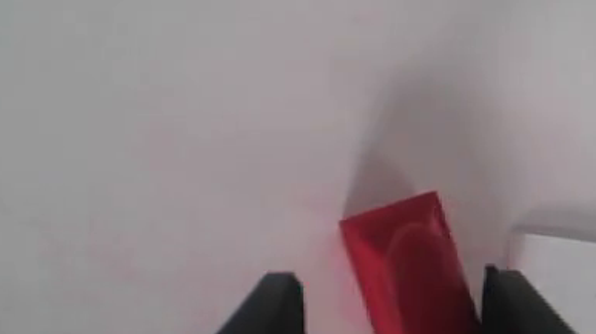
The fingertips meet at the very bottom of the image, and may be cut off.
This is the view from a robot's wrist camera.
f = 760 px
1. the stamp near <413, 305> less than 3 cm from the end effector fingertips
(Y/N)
Y
